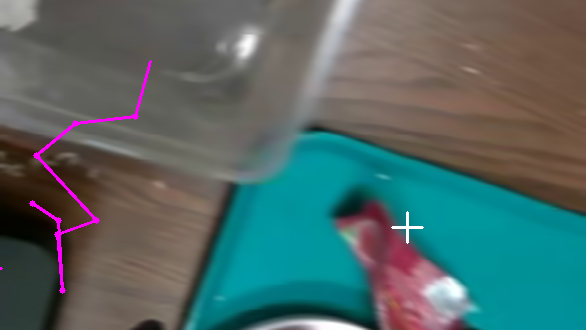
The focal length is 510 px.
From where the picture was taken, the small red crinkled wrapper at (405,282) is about 33.4 cm away.
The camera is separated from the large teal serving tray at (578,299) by 37.6 cm.
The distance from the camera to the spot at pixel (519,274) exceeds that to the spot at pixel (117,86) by 7.7 cm.
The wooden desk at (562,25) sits 31.0 cm from the camera.
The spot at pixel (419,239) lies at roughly 33.7 cm from the camera.
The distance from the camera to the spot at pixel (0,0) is 25.0 cm.
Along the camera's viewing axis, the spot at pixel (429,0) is 29.4 cm out.
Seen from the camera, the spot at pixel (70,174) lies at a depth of 29.4 cm.
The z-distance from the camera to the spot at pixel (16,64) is 27.1 cm.
